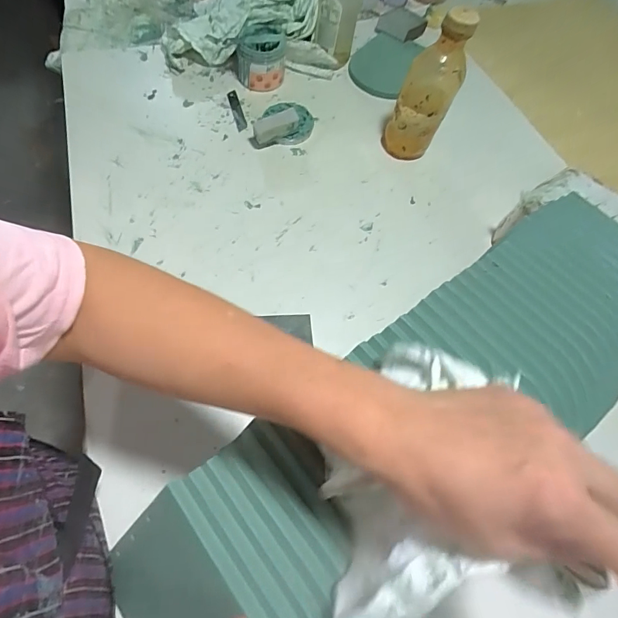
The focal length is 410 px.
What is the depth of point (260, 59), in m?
0.657
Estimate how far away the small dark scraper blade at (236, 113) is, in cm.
68.7
